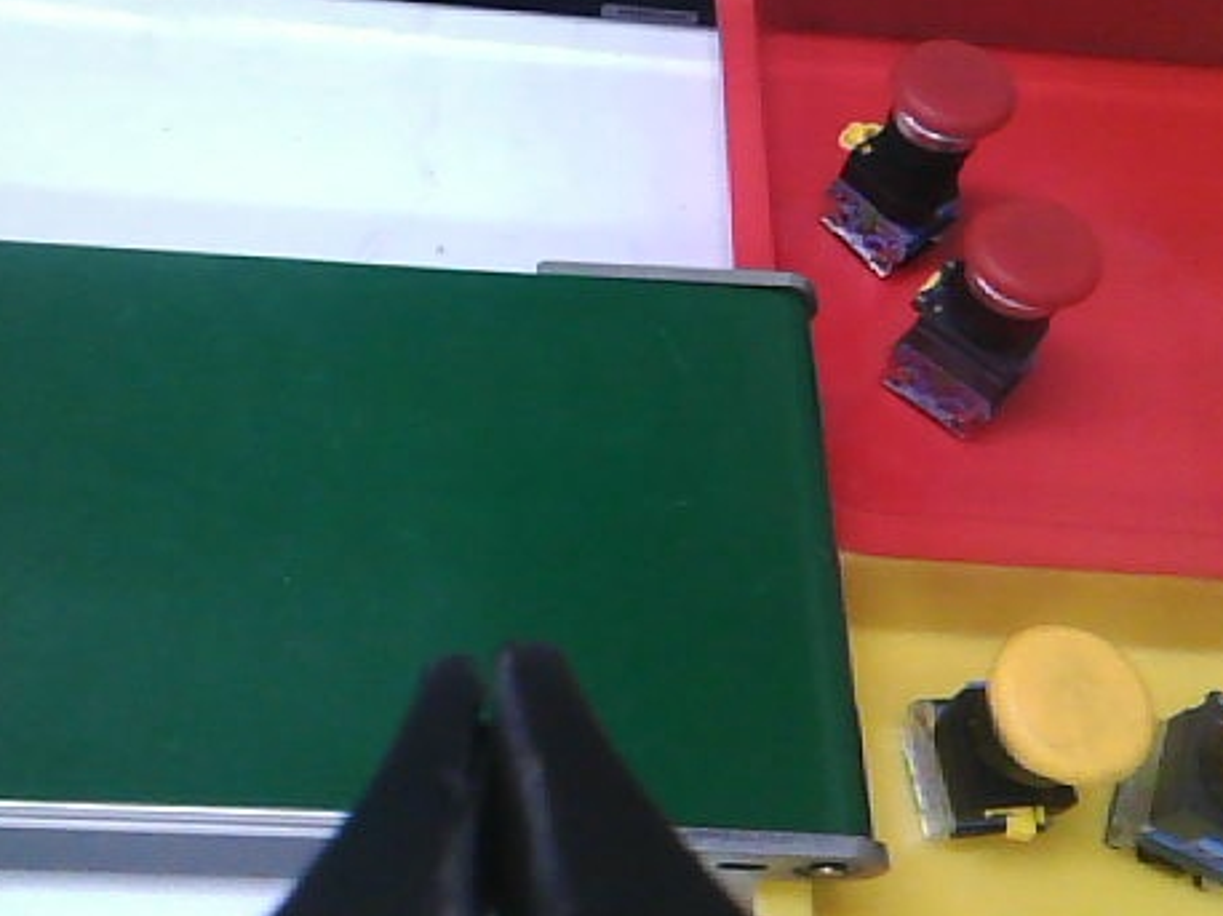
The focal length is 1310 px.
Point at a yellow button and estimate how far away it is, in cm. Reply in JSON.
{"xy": [1072, 709], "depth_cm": 30.1}
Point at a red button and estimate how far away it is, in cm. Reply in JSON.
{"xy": [954, 86], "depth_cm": 39.6}
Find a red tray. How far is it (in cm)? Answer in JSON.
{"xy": [1173, 441], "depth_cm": 42.4}
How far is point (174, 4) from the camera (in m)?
0.495
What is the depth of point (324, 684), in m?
0.301
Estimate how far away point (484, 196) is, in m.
0.461
